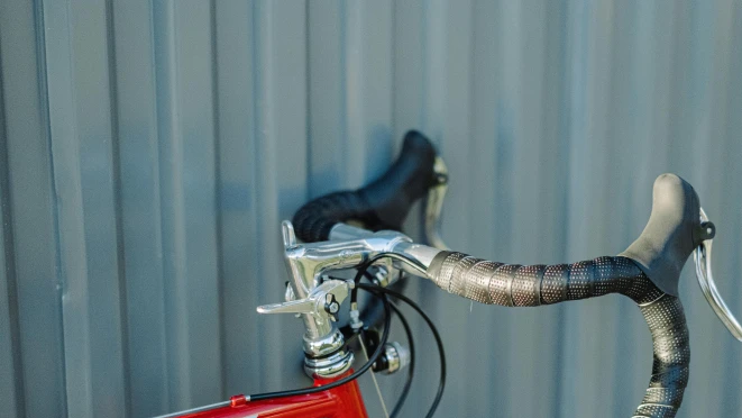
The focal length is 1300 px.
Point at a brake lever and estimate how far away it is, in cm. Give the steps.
Pixel: (713, 289)
Opposite edges: (699, 208), (739, 341)
Size in pixels = √((739 - 699)² + (341 - 208)²) = 139 px
Real size ≈ 9.8 cm
Depth = focal length × real size / size in pixels = 1300 × 9.8 / 139 = 91.7 cm
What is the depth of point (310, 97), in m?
1.097
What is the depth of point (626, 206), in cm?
128.5
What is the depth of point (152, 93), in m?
1.011
